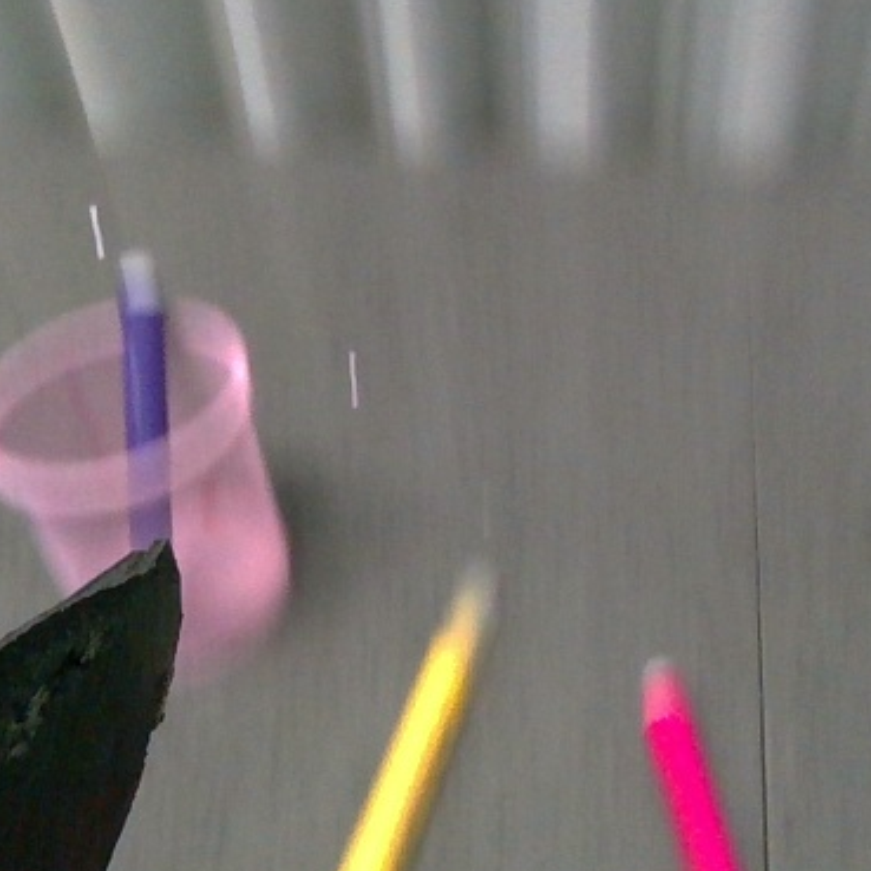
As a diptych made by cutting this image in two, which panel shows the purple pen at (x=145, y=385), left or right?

left

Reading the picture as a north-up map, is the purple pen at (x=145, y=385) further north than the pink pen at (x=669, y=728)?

yes

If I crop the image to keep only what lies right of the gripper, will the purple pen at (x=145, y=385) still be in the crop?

no

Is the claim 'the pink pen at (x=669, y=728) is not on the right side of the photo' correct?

no

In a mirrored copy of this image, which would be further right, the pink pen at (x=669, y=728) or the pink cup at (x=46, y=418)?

the pink cup

